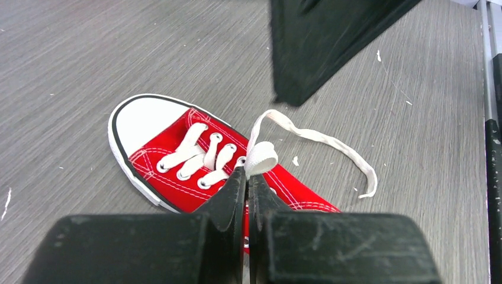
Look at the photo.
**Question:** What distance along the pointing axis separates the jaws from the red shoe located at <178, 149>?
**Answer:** 39mm

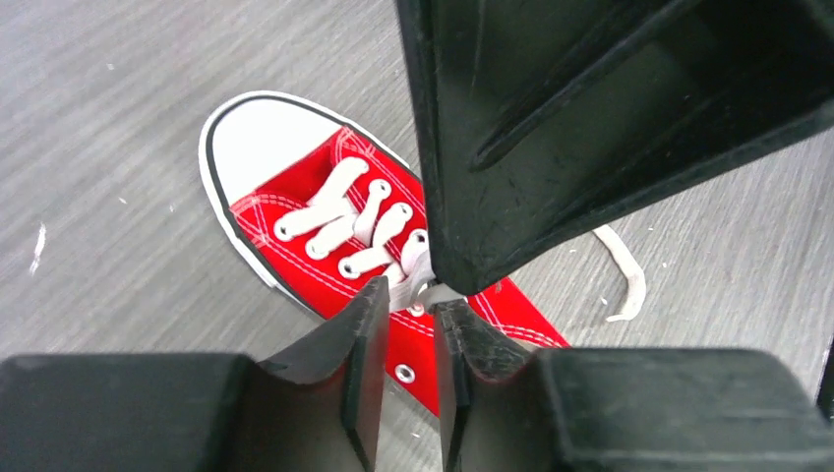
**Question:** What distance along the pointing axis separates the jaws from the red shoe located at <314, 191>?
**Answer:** 59mm

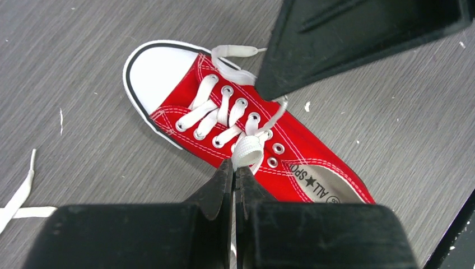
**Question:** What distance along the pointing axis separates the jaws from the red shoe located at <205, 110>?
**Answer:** 58mm

